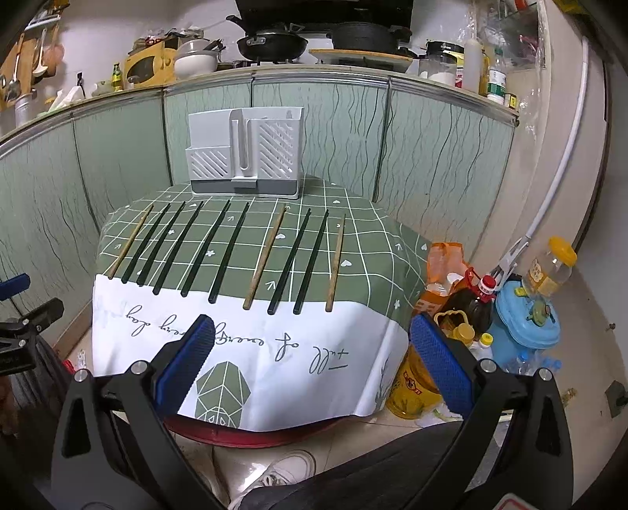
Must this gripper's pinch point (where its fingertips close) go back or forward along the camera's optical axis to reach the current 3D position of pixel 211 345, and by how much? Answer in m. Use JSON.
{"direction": "back", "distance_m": 0.027}

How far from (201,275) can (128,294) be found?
109 millimetres

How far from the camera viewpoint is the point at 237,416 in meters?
0.159

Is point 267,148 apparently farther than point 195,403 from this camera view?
Yes

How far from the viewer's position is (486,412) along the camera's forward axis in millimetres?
43

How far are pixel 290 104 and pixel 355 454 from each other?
103.7 centimetres

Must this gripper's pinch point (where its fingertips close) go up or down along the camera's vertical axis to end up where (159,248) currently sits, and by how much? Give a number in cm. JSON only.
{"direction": "up", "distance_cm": 4.0}

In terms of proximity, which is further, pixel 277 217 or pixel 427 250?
pixel 427 250

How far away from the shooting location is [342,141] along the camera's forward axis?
0.709 metres

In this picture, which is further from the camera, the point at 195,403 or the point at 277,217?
the point at 277,217

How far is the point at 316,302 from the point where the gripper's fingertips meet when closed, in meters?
0.143

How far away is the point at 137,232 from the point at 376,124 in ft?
2.269

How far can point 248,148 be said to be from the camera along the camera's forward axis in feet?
1.386

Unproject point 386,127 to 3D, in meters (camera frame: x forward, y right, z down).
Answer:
(0.635, 0.226, -0.371)

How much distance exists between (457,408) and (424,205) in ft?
2.565

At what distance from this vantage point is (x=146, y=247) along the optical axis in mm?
327

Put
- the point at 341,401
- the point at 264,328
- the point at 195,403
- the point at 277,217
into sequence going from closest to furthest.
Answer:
the point at 195,403
the point at 264,328
the point at 341,401
the point at 277,217

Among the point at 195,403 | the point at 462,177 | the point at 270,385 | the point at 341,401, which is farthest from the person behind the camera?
the point at 462,177

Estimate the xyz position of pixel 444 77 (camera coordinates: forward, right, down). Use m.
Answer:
(0.521, 0.418, -0.543)

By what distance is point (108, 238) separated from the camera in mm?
335

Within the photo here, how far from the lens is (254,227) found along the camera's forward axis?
388 millimetres

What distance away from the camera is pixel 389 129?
0.634 m

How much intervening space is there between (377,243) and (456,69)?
71.6 centimetres

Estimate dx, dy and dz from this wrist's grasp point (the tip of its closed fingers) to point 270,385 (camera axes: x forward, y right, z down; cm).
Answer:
(6.0, -3.7, 8.3)

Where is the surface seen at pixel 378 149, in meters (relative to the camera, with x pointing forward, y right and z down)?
(0.689, 0.212, -0.319)

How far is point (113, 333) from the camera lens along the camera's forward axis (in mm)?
195

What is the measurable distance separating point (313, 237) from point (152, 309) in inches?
9.97
